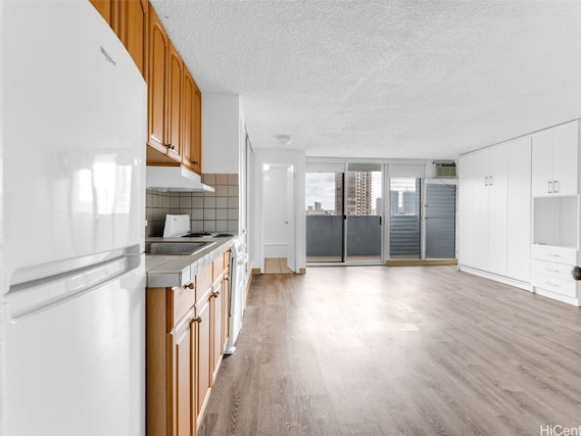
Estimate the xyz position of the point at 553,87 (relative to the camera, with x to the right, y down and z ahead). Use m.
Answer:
(2.36, -1.17, 2.96)

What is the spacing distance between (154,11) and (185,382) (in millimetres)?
1910

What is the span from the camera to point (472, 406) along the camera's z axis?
6.13 feet

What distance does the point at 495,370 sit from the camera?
230 cm

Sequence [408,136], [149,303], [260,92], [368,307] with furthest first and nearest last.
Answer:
1. [408,136]
2. [368,307]
3. [260,92]
4. [149,303]

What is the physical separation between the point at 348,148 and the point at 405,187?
1933 millimetres

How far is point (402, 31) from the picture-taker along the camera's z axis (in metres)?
2.05

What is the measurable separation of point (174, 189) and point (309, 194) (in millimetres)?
4362

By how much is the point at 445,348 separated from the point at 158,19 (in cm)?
306

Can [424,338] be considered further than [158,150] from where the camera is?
Yes

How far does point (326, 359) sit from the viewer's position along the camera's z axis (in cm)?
249

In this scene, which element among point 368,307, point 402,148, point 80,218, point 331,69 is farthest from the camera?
point 402,148

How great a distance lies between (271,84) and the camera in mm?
2967

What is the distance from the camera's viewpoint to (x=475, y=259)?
594 centimetres

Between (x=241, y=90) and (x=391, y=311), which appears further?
(x=391, y=311)

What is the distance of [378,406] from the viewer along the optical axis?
6.18ft

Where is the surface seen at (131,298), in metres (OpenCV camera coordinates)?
(-0.44, 0.23, 0.95)

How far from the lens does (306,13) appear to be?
189 centimetres

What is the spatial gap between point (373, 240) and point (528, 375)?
16.6 ft

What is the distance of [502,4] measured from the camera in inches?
69.9

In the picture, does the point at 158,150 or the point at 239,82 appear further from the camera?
the point at 239,82

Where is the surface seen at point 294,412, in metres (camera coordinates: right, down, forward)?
(0.02, 1.07, 1.85)

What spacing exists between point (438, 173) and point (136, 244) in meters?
7.15
